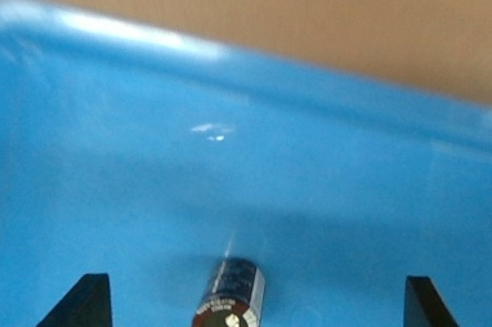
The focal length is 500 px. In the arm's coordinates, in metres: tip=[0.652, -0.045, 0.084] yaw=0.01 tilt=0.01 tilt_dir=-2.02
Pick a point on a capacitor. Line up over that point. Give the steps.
Capacitor: at (229, 312)
Where the gripper would land: (268, 224)
Error right in the picture ≈ -0.014 m
Error up in the picture ≈ -0.021 m
Picture right, in the arm's axes = (cos(yaw), sin(yaw)) = (cos(0.01), sin(0.01)) = (1.000, 0.010)
Picture up, in the arm's axes = (-sin(yaw), cos(yaw)) = (-0.010, 1.000)
Move = error right · picture right + error up · picture up = -0.014 · (1.000, 0.010) + (-0.021) · (-0.010, 1.000) = (-0.014, -0.021) m
Goal = tip + move = (0.652, -0.045) + (-0.014, -0.021) = (0.638, -0.066) m
Length of the move = √((-0.014)² + (-0.021)²) = 0.025 m
Lined up before moving (within 0.02 m)? 0.025 ≥ 0.02, so no
